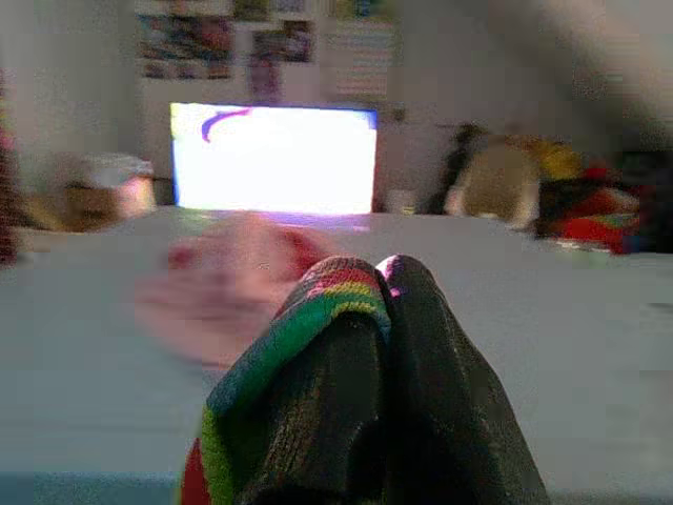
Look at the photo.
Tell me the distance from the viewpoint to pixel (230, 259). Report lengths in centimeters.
The camera is 38.8 centimeters from pixel (230, 259).
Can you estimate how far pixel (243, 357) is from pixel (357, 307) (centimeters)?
1.8 centimeters
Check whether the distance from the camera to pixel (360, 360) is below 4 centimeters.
No.
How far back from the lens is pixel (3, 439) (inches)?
That's 9.0 inches.
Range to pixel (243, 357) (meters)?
That's 0.063 meters.
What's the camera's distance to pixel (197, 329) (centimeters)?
It's about 34.2 centimeters away.
